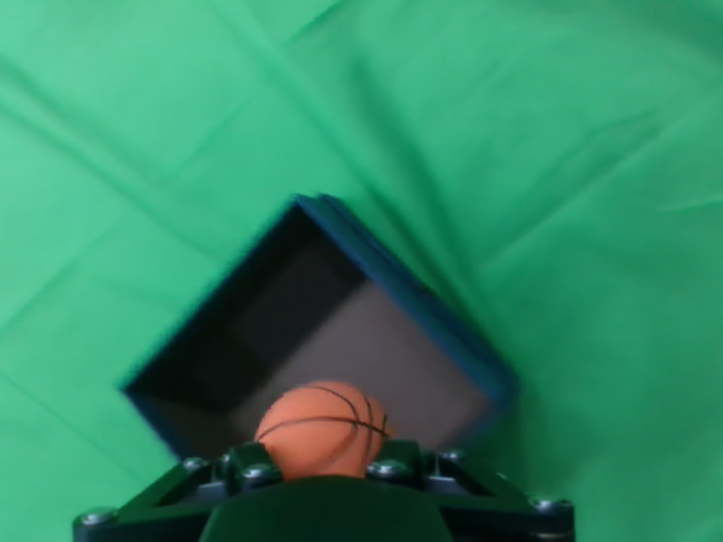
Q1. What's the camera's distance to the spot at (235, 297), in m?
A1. 0.421

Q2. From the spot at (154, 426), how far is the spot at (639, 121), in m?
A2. 0.314

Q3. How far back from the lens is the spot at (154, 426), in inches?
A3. 14.8

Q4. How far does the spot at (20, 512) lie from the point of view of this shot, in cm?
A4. 47.8

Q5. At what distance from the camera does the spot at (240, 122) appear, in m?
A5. 0.430

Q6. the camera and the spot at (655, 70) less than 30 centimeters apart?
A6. nope

